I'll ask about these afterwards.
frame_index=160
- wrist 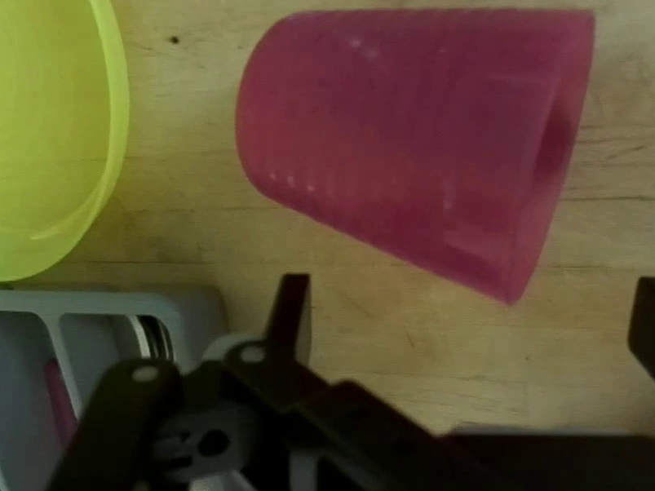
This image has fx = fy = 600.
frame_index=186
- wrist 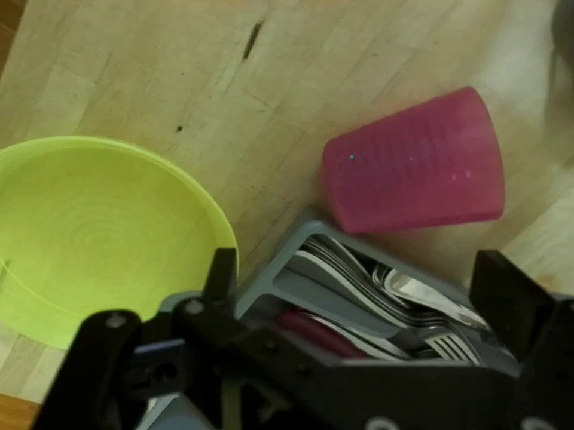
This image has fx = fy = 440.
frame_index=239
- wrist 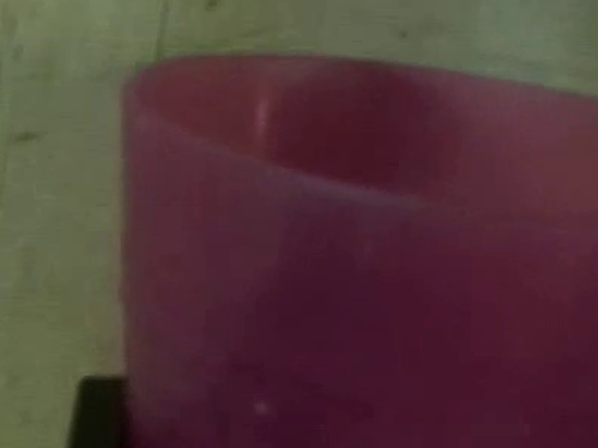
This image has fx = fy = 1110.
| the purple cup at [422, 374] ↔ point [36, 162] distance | 0.076 m |
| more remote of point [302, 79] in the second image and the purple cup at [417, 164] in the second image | Point [302, 79] in the second image |
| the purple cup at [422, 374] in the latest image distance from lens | 0.120 m |
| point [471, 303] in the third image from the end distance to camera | 0.215 m |
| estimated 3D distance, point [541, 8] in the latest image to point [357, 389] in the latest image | 0.081 m |
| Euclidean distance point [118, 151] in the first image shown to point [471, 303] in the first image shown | 0.146 m |
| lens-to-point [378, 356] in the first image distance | 0.238 m |
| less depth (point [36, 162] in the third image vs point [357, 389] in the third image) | Point [357, 389] in the third image |
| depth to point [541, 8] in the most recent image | 0.178 m |
